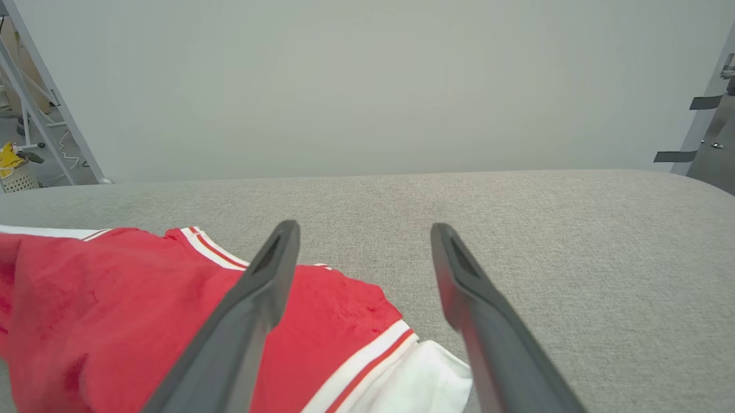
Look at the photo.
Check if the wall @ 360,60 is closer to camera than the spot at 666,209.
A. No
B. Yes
A
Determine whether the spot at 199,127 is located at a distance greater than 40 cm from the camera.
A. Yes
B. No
A
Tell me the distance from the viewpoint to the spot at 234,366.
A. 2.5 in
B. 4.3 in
A
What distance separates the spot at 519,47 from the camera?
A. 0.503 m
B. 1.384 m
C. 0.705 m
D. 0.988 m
A
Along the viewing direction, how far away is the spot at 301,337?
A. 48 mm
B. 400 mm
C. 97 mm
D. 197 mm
D
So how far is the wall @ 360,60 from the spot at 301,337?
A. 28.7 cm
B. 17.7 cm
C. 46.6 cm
C
